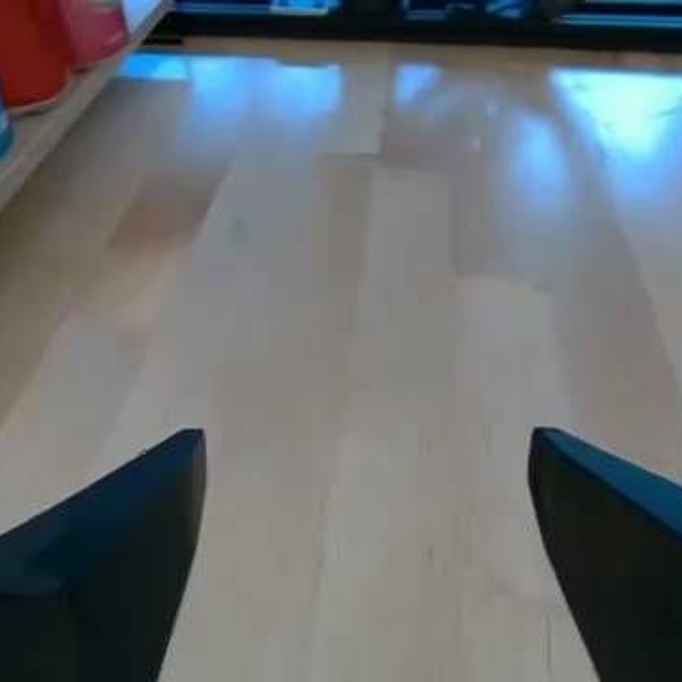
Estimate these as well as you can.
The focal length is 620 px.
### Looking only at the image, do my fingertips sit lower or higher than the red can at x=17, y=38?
lower

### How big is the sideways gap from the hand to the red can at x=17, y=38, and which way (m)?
left: 0.158

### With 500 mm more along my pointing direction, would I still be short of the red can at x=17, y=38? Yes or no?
no

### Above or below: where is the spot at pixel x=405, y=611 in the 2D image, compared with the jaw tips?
below

